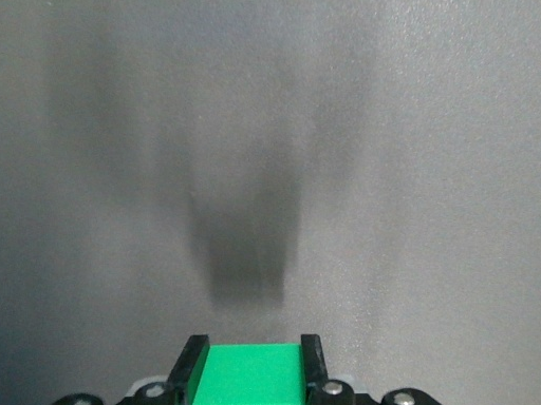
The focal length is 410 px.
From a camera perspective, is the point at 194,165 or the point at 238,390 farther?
the point at 194,165

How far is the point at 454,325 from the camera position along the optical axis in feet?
0.659

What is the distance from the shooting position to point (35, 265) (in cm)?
20.7

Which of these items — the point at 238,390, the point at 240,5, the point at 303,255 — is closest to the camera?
the point at 238,390

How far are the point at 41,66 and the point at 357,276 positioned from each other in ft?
0.575

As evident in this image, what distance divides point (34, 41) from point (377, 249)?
0.599 ft

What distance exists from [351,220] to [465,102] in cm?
7.3

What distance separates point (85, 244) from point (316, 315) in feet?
0.396

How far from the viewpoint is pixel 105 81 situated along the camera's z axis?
0.188 m

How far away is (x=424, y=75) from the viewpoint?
0.587 feet

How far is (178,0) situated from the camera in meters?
0.179

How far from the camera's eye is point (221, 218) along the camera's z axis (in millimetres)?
197

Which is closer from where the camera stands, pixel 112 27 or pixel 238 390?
pixel 238 390

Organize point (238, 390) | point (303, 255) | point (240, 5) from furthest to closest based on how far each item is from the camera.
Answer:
point (303, 255), point (240, 5), point (238, 390)

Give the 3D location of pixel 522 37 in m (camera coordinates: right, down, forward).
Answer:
(0.107, -0.070, 0.174)

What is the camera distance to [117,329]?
0.212 metres

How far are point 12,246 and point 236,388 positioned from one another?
14.7cm

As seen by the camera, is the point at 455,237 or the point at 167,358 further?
the point at 167,358

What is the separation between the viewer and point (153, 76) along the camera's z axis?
0.610 feet

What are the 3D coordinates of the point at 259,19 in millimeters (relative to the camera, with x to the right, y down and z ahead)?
(-5, -78, 179)

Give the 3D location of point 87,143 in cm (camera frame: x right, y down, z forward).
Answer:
(-8.5, -2.7, 19.4)

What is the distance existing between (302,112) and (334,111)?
14 millimetres

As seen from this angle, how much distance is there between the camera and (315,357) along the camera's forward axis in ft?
0.449
